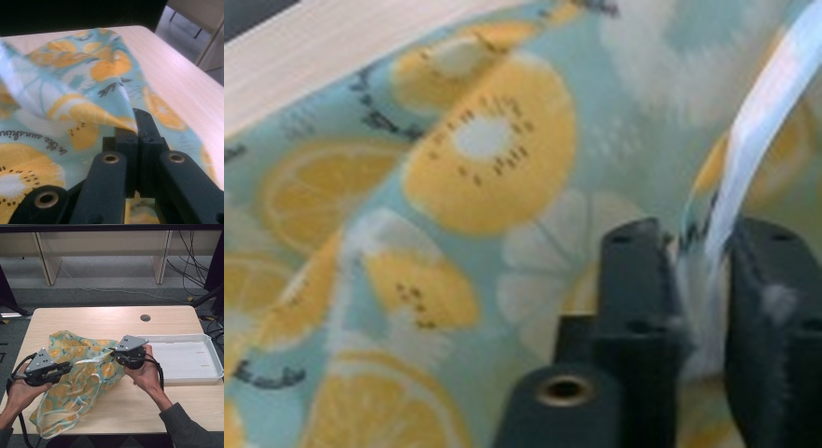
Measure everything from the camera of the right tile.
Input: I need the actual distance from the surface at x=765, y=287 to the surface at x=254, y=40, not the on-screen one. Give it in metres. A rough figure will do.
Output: 0.50
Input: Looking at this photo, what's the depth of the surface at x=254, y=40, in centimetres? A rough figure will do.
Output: 51
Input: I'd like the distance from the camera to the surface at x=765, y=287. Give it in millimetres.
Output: 86
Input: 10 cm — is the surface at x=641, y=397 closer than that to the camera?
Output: yes
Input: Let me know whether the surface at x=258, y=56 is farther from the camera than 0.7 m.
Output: no
